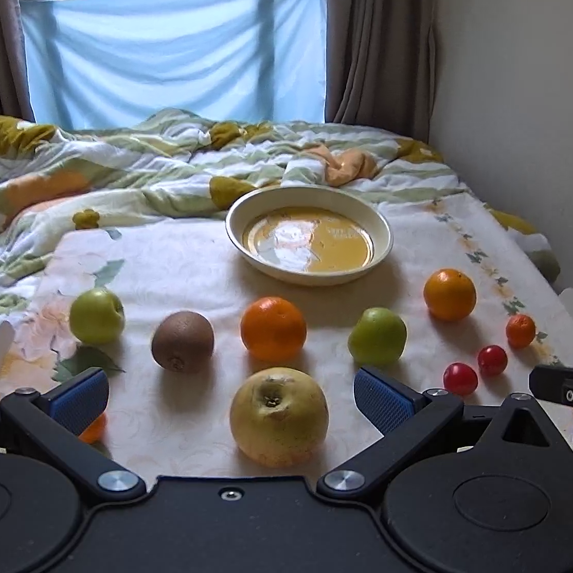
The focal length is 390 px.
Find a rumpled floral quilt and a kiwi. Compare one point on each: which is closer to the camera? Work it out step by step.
Rumpled floral quilt: pixel (25, 192), depth ≈ 89.0 cm
Kiwi: pixel (182, 341), depth ≈ 30.8 cm
Compare the depths: 30.8 < 89.0
Closer to the camera: kiwi
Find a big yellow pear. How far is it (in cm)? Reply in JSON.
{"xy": [279, 416], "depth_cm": 23.1}
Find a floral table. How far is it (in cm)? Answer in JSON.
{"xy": [180, 258], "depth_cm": 45.1}
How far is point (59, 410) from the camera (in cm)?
10.5
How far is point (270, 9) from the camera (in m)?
1.28
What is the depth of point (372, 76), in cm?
130.9
